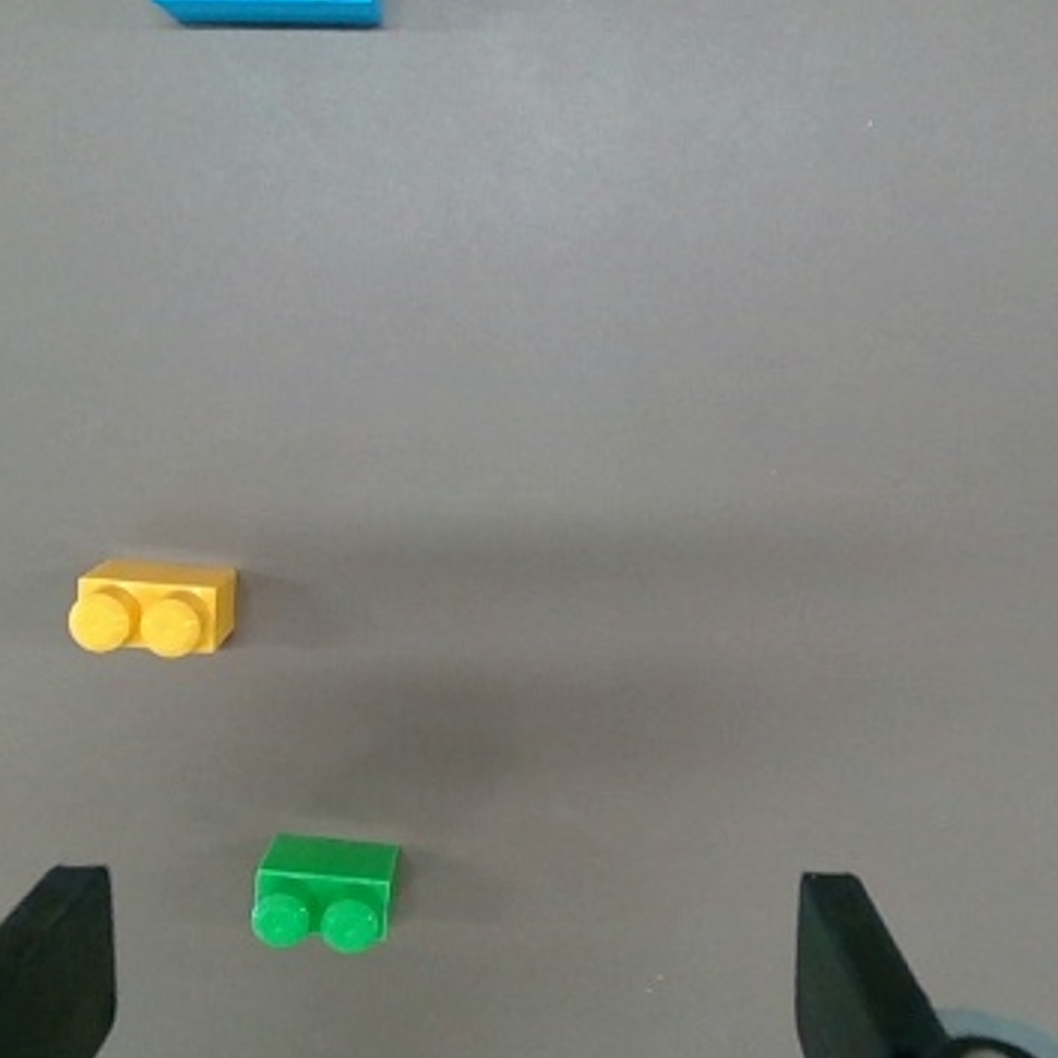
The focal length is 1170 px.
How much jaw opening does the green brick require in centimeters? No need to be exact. 6
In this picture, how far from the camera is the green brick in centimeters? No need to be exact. 54
